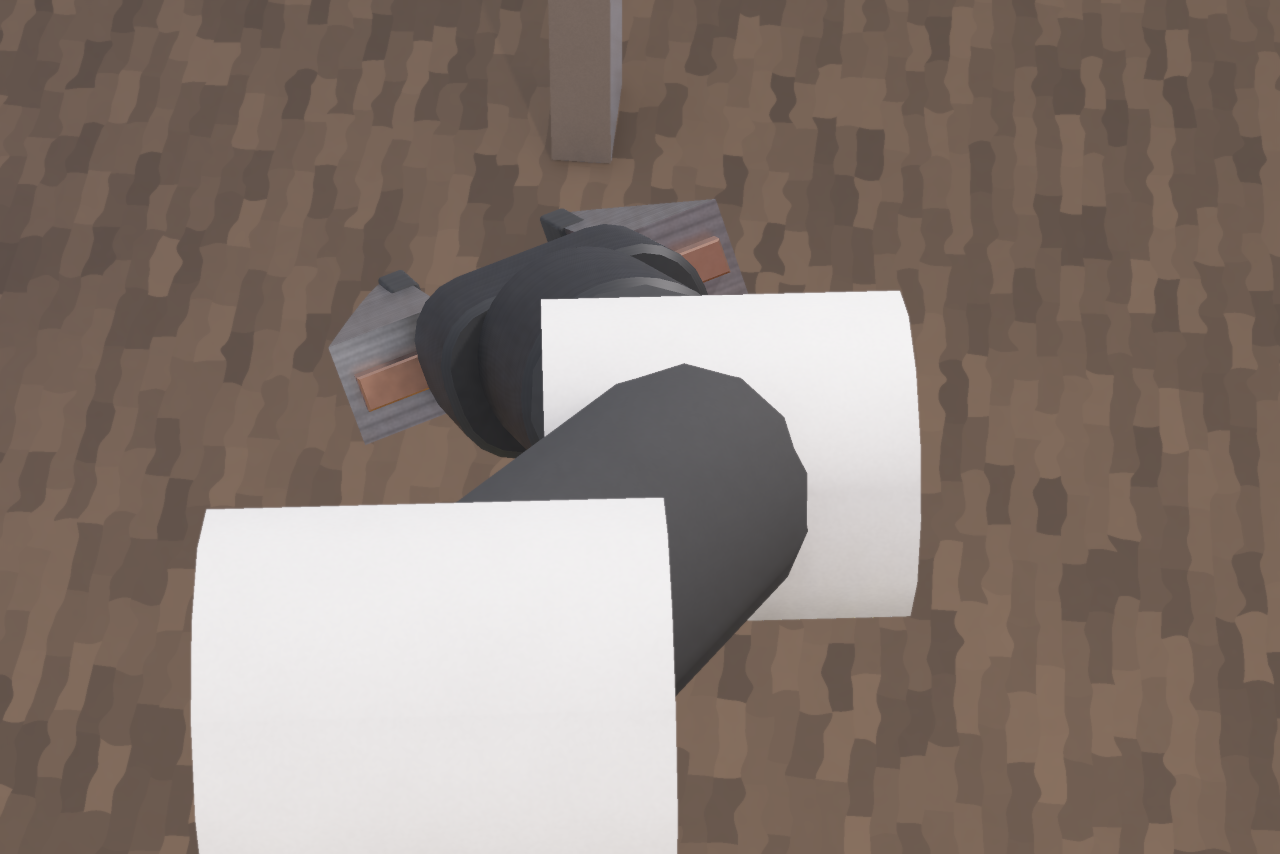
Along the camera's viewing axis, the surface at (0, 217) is 2.46 m out.
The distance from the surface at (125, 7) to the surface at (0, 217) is 0.27 m.
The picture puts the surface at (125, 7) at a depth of 2.64 m.
